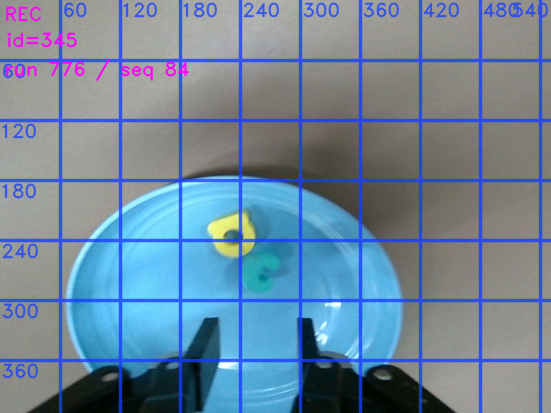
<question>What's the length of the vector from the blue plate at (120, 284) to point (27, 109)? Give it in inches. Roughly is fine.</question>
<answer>roughly 4 inches</answer>
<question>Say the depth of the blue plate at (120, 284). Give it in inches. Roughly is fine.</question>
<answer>roughly 8 inches</answer>
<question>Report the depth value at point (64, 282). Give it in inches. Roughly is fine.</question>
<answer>roughly 8 inches</answer>
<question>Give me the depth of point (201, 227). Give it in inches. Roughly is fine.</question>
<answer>roughly 8 inches</answer>
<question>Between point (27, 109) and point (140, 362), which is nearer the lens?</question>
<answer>point (27, 109)</answer>
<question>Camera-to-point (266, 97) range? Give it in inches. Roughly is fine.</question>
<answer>roughly 7 inches</answer>
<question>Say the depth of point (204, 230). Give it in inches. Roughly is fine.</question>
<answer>roughly 8 inches</answer>
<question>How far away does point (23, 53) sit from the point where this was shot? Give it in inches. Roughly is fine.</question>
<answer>roughly 6 inches</answer>
